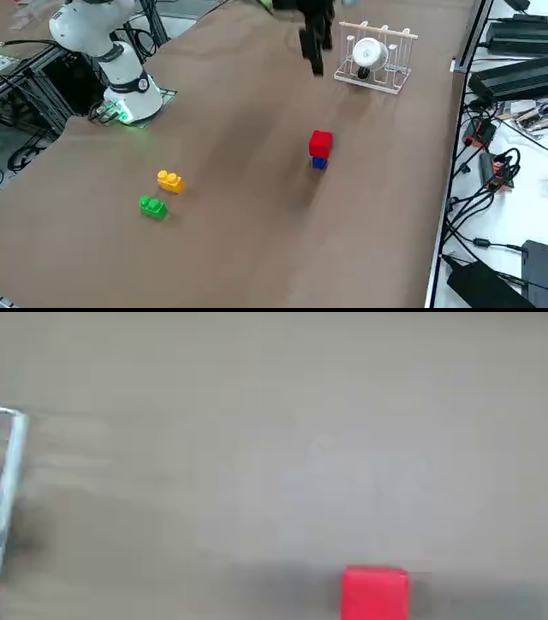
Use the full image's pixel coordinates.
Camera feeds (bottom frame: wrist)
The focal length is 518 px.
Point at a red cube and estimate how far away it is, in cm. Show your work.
Position in the image: (375, 601)
Endpoints: (342, 601), (410, 603)
Span in pixels = √((410 − 342)² + (603 − 601)²) = 68 px
Real span ≈ 5.1 cm
Depth = focal length × real span / span in pixels = 518 × 5.1 / 68 = 38.8 cm
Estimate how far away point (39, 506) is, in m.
0.512
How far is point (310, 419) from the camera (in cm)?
49.2
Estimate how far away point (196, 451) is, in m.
0.500
